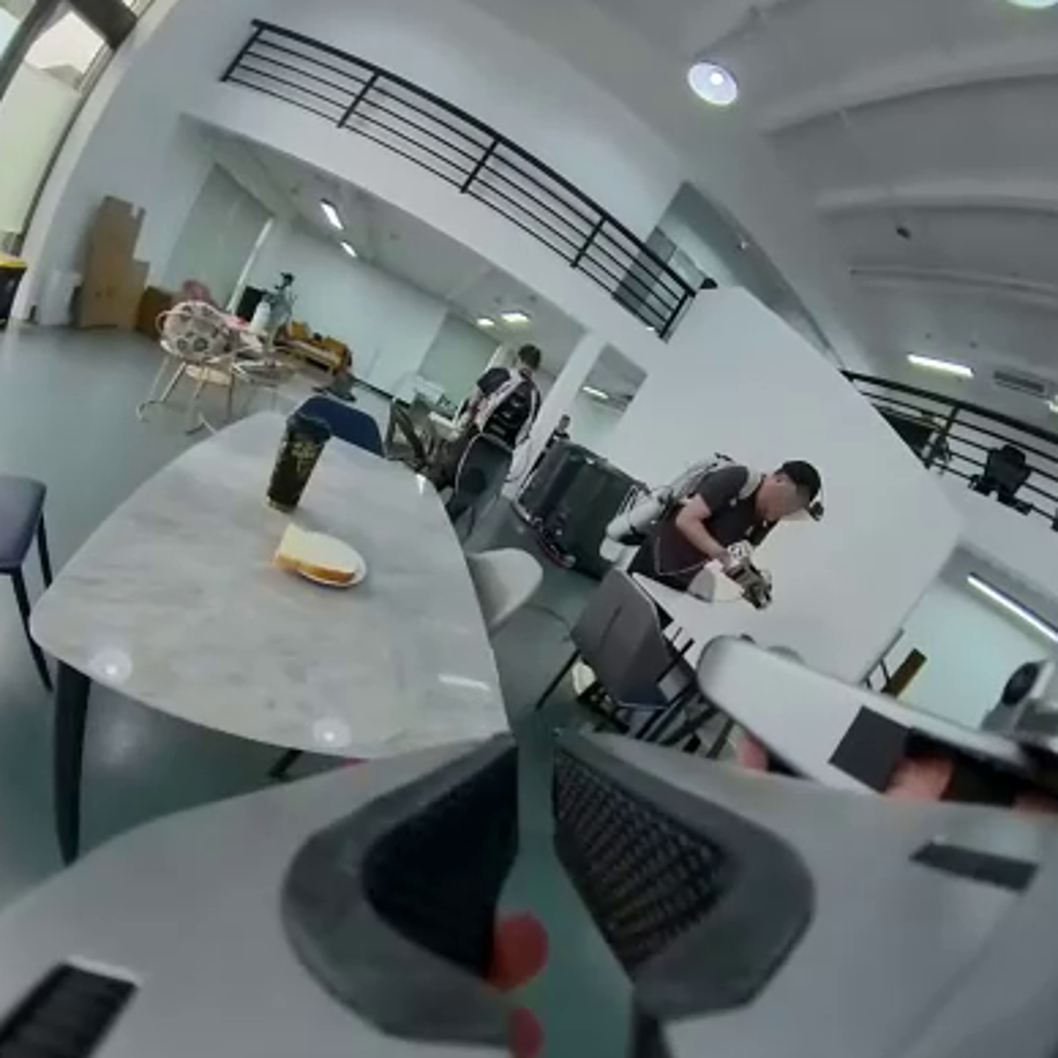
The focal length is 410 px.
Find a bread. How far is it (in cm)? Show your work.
Position in the image: (309, 552)
Edges: (278, 544), (366, 574)
Span in the image = sqrt((366 - 278)^2 + (574 - 544)^2) = 93 px
True span ≈ 15.9 cm
Depth = focal length * true span / span in the image = 410 * 15.9 / 93 = 70.1 cm
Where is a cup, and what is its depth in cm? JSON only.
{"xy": [298, 467], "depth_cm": 71.5}
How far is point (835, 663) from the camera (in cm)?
219.0
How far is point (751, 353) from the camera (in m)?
3.482
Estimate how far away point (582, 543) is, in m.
3.794
